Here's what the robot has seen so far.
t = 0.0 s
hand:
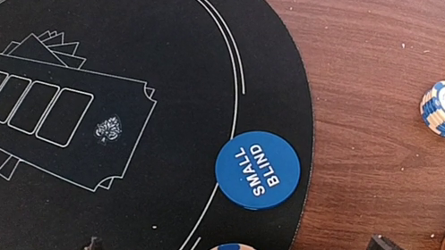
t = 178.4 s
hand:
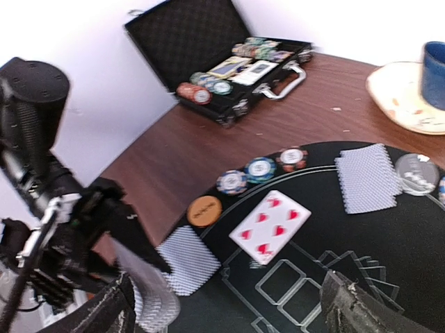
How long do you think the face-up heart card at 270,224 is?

88mm.

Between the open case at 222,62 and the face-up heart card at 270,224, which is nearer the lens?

The face-up heart card.

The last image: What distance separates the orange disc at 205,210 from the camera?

328mm.

